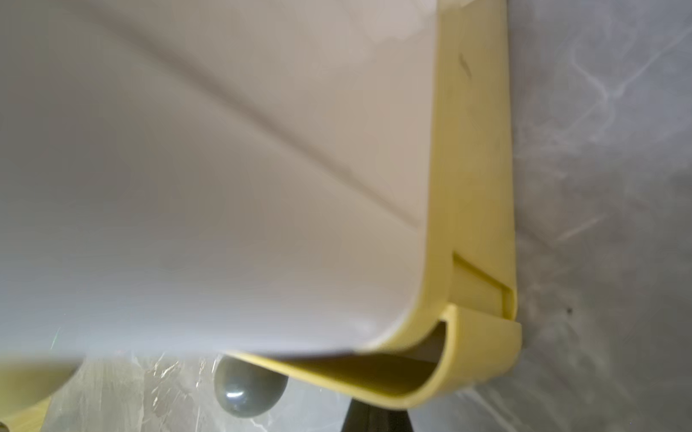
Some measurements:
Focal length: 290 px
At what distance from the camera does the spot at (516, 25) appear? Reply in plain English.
The photo places the spot at (516, 25) at a depth of 129 millimetres.

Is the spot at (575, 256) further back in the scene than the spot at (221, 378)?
no

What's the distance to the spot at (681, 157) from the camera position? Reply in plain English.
The depth at the spot at (681, 157) is 80 millimetres.

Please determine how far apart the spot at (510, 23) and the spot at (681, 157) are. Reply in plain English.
The 3D distance between the spot at (510, 23) and the spot at (681, 157) comes to 88 millimetres.

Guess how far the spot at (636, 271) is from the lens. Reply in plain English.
The spot at (636, 271) lies at roughly 80 millimetres from the camera.

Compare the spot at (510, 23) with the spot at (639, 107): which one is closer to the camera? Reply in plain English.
In the depth comparison of the spot at (510, 23) and the spot at (639, 107), the closer one is the spot at (639, 107).

